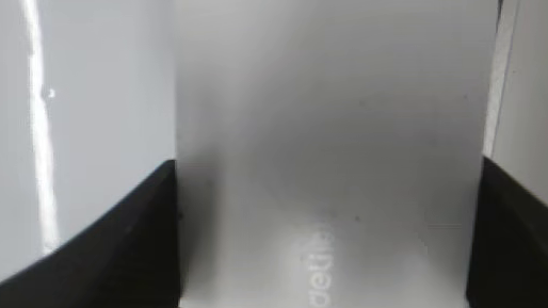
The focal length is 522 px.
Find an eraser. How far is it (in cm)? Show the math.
Position in the image: (330, 112)
Opposite edges: (177, 138), (482, 138)
Span in pixels = 482 - 177 = 305 px
Actual span ≈ 6.0 cm
Depth = focal length × actual span / span in pixels = 522 × 6.0 / 305 = 10.3 cm
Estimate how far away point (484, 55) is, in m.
0.101
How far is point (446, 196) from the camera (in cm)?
10.4
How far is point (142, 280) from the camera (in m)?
0.085
